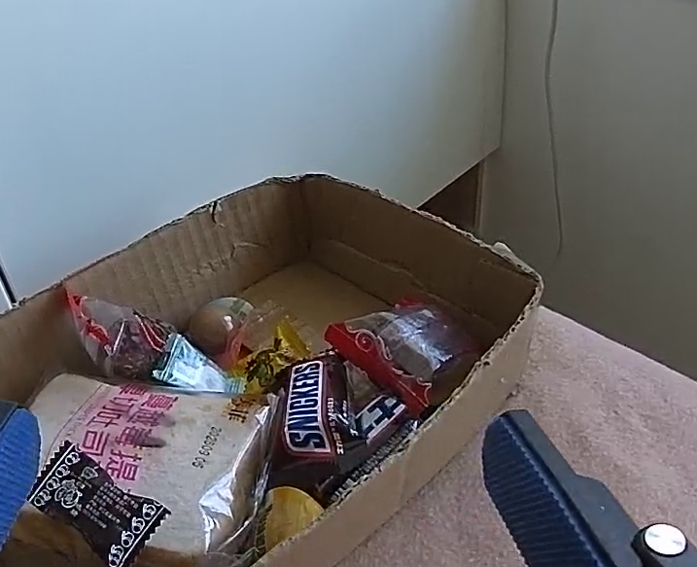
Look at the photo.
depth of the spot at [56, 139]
31.2 cm.
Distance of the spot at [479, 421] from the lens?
26.0 cm.
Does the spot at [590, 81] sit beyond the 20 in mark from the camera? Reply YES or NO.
YES.
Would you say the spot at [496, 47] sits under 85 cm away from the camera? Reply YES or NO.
YES.
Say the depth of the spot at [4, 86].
27.2 cm.
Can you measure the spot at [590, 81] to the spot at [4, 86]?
59.3 cm.
